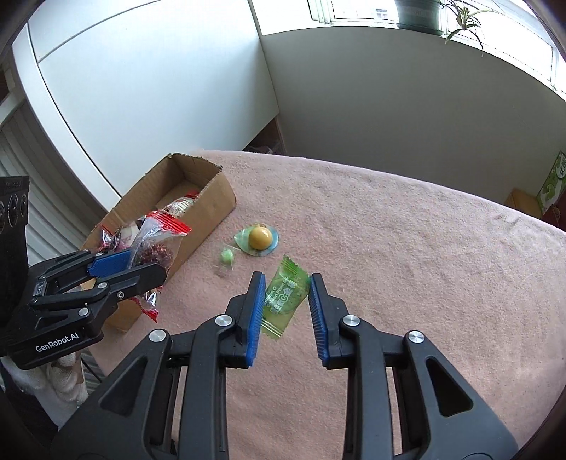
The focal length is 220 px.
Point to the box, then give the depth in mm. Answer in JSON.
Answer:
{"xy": [212, 205], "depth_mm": 265}

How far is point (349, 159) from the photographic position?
31.16 inches

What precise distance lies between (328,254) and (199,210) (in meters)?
0.16

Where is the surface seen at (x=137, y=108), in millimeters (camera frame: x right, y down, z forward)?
(-290, -227, 314)

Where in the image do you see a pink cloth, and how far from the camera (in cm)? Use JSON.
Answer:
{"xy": [407, 248], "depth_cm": 21.0}

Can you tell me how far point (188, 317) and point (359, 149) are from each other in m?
0.75

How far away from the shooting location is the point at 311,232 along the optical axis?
0.25 m

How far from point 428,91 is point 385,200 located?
0.50m

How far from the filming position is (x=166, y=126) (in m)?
0.39

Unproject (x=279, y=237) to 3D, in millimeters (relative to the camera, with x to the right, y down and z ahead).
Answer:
(-5, 17, 257)

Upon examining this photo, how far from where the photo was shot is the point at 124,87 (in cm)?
26.8

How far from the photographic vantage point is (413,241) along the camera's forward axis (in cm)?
21.3

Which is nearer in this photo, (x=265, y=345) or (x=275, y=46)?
(x=265, y=345)

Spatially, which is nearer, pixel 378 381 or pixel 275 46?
pixel 378 381

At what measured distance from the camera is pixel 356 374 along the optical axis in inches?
2.06

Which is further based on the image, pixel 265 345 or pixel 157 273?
pixel 265 345

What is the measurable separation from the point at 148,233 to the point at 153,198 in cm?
24.6

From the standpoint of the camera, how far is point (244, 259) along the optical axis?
9.76 inches

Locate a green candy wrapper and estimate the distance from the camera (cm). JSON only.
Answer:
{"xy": [285, 299], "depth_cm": 12.3}

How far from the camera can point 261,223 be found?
0.27m
